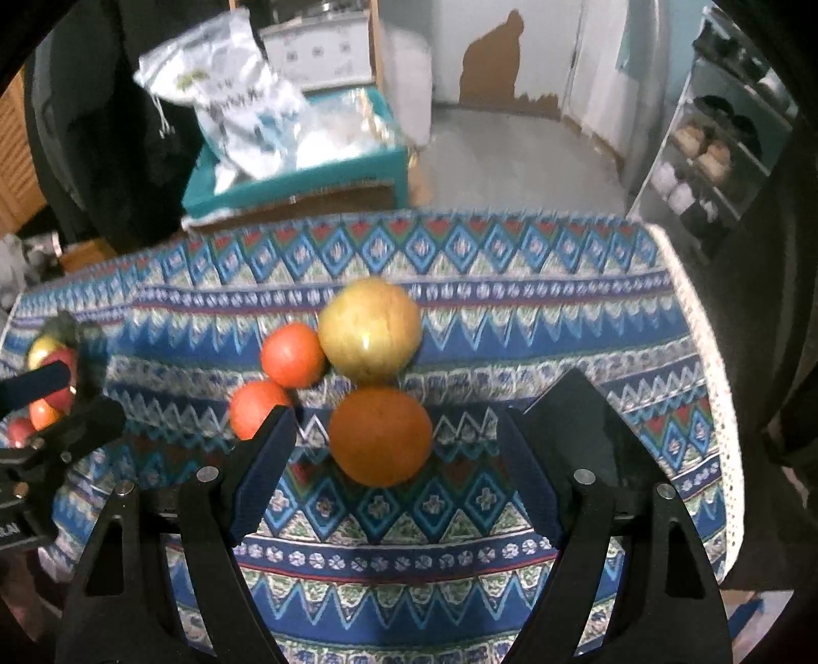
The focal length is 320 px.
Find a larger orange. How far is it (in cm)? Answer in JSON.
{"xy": [379, 427], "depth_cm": 16.6}
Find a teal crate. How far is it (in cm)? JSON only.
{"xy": [384, 164], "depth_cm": 40.7}
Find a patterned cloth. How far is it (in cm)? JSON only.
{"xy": [435, 566], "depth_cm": 16.2}
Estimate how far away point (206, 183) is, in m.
0.435
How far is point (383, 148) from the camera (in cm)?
39.2
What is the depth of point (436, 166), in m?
0.963
